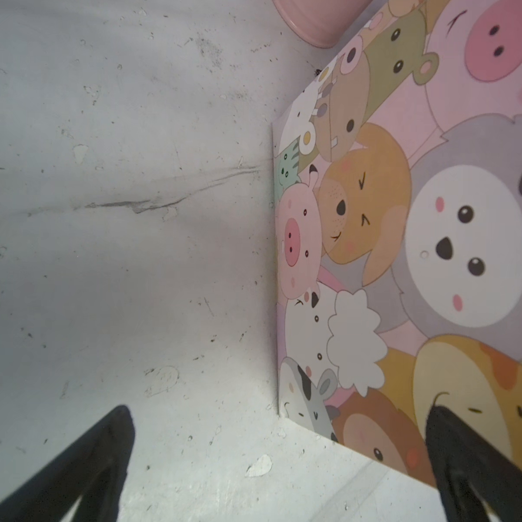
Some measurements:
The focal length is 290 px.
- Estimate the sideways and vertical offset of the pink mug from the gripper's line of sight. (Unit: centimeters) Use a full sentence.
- The sideways and vertical offset from the gripper's axis to the pink mug is 3.6 cm to the right and 14.7 cm up.
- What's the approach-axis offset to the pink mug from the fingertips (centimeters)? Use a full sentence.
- The forward offset of the pink mug from the gripper's fingertips along the approach axis is 26.2 cm.
